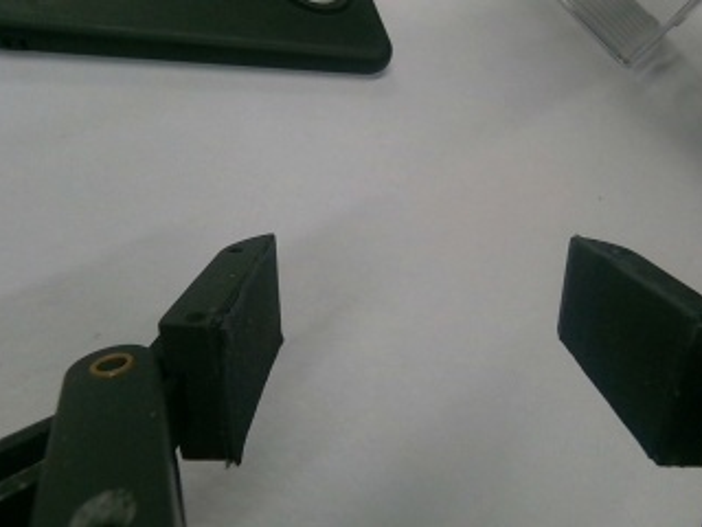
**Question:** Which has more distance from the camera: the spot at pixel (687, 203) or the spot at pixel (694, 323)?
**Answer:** The spot at pixel (687, 203) is more distant.

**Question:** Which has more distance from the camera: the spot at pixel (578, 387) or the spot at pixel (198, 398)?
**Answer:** The spot at pixel (578, 387) is more distant.

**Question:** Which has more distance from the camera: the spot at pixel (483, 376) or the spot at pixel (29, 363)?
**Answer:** The spot at pixel (483, 376) is more distant.

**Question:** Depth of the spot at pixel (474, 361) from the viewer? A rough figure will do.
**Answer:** The spot at pixel (474, 361) sits about 7 in away.

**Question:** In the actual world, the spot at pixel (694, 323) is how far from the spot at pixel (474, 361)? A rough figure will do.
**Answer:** Somewhere around 4 in.

